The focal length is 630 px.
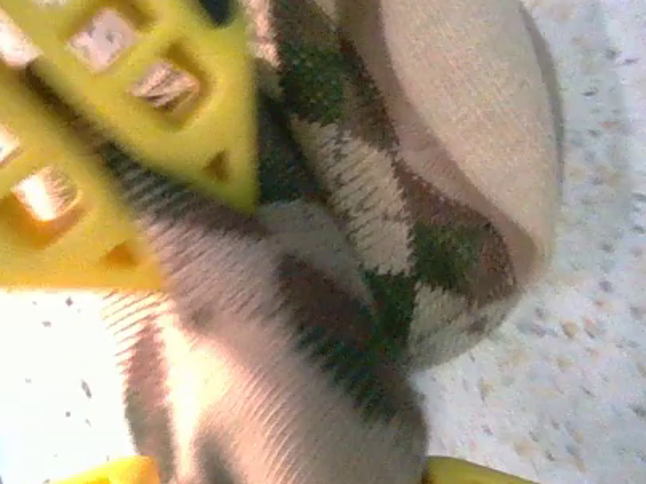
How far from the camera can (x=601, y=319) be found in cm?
12.0

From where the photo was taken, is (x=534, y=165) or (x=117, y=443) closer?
(x=534, y=165)

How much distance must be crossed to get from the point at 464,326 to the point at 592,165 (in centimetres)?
3.7

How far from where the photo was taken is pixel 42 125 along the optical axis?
77 mm

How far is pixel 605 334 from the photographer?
4.74 inches

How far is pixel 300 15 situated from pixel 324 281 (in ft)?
0.164

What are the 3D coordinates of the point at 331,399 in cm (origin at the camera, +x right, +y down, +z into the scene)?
(0.1, 2.0, 8.1)

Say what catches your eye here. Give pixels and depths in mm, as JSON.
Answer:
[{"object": "sock", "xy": [404, 106], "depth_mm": 109}]

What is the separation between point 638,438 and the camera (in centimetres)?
12.1

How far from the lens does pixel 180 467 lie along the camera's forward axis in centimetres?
8.9

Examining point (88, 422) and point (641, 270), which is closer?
point (641, 270)

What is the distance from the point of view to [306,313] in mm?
87

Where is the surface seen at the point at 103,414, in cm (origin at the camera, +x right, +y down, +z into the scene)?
(-5.7, 4.4, 15.7)

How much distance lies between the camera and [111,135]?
3.28 inches

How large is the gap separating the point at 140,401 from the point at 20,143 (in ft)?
0.170

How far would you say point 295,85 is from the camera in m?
0.113

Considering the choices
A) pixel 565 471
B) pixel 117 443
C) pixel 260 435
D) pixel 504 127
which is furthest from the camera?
pixel 117 443

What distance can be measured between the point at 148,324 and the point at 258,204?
0.092 ft
